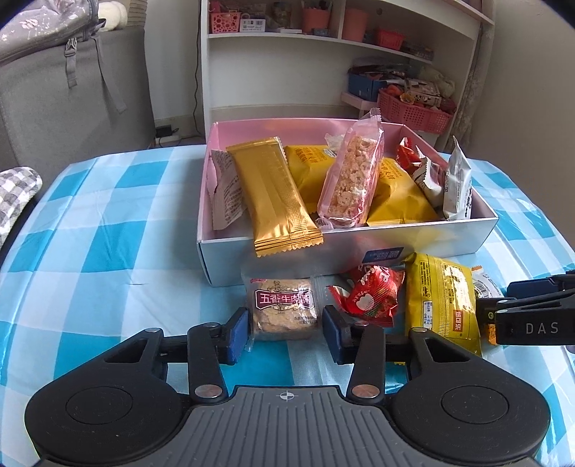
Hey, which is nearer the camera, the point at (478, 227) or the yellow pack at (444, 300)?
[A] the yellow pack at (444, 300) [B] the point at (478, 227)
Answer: [A] the yellow pack at (444, 300)
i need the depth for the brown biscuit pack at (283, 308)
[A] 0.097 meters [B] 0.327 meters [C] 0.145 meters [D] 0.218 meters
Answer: [C] 0.145 meters
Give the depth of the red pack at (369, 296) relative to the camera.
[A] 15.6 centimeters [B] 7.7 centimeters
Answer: [A] 15.6 centimeters
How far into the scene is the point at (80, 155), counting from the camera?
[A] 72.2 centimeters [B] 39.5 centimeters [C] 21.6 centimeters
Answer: [B] 39.5 centimeters
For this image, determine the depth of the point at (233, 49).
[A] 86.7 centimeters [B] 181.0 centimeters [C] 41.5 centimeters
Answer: [A] 86.7 centimeters
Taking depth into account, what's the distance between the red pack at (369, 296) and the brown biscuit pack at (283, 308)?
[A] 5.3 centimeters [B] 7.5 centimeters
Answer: [A] 5.3 centimeters
